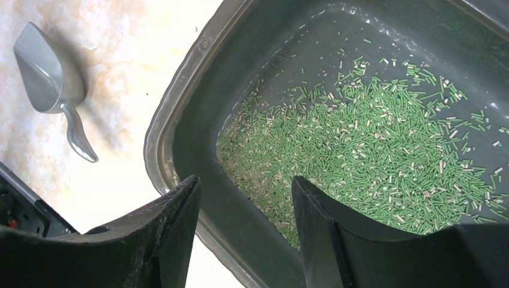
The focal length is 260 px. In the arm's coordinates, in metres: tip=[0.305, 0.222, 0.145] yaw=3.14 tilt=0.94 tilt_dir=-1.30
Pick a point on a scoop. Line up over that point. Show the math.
Scoop: pixel (51, 78)
Going straight down, the gripper lands at: (291, 169)
Offset right in the picture ≈ -0.361 m
Offset up in the picture ≈ 0.127 m
Picture right, in the arm's axes = (cos(yaw), sin(yaw)) = (cos(3.14), sin(3.14)) = (-1.000, 0.002)
Picture up, in the arm's axes = (-sin(yaw), cos(yaw)) = (-0.002, -1.000)
Move = offset right * picture right + offset up * picture up = -0.361 * (-1.000, 0.002) + 0.127 * (-0.002, -1.000) = (0.361, -0.128) m
Target = tip + move = (0.305, 0.222) + (0.361, -0.128) = (0.666, 0.094) m
Distance to move = sqrt(0.361^2 + (-0.128)^2) = 0.383 m
Lined up to begin with (within 0.02 m)? 0.383 >= 0.02, so no
